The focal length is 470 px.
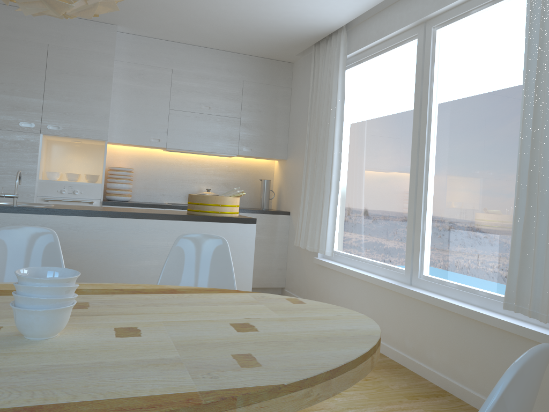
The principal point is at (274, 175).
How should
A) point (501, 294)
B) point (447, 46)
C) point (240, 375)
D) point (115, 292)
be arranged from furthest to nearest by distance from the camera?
point (447, 46)
point (501, 294)
point (115, 292)
point (240, 375)

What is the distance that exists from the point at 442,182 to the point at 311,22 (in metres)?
1.96

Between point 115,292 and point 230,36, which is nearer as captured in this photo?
point 115,292

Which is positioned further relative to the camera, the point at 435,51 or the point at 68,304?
the point at 435,51

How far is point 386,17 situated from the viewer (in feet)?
12.6

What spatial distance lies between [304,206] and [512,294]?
2.54 metres

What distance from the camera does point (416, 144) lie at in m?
3.46

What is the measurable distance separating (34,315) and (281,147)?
4.53 meters

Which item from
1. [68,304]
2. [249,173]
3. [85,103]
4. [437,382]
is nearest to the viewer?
[68,304]

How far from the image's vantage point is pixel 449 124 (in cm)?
321

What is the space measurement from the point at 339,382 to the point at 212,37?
431 centimetres

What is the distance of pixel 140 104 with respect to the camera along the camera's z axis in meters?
4.98

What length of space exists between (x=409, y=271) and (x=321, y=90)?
207 centimetres

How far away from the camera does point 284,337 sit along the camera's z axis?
1.32 m

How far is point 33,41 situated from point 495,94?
400 cm

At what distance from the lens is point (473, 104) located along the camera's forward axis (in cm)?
301

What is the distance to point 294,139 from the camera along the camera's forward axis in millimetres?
5428

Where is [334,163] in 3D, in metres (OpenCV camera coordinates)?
(0.55, -0.11, 4.34)

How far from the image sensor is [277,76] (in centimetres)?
555

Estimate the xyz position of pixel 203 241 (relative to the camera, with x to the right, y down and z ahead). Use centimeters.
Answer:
(-36, 33, 240)

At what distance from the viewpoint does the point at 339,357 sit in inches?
46.4

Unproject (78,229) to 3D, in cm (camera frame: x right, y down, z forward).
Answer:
(-120, 33, 290)

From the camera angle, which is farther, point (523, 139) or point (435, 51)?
point (435, 51)
